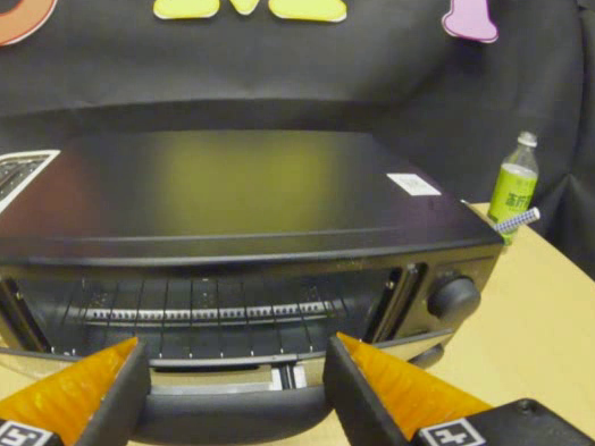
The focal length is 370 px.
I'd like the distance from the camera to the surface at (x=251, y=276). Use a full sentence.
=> The distance between the camera and the surface at (x=251, y=276) comes out to 172 mm.
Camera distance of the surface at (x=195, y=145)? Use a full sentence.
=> The camera is separated from the surface at (x=195, y=145) by 305 mm.
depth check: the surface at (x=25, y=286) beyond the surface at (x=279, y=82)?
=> nope
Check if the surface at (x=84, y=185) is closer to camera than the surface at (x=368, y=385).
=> nope
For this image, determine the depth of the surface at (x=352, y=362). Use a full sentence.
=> From where the picture was taken, the surface at (x=352, y=362) is about 127 mm away.
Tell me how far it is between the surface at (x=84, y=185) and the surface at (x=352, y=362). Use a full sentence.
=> A string stretched from the surface at (x=84, y=185) to the surface at (x=352, y=362) would measure 208 mm.
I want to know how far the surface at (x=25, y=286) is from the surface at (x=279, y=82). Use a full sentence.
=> Between the surface at (x=25, y=286) and the surface at (x=279, y=82), the distance is 556 mm.
